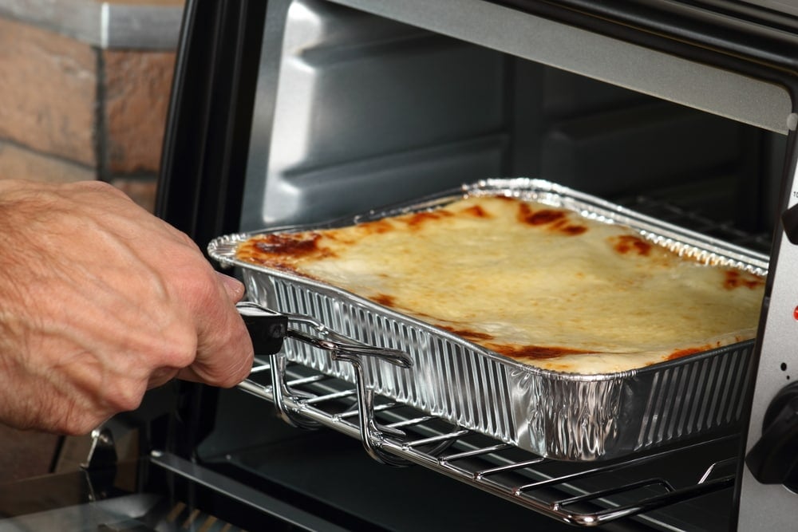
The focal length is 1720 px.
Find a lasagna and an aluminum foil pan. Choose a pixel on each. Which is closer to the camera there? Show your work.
Lasagna: pixel (527, 284), depth ≈ 99.0 cm
Aluminum foil pan: pixel (511, 382), depth ≈ 84.7 cm
Depths: 84.7 < 99.0
Answer: aluminum foil pan
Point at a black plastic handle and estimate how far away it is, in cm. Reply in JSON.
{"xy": [264, 328], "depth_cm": 85.1}
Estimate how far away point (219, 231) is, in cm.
101.0
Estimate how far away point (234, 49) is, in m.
0.987
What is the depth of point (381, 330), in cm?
91.5
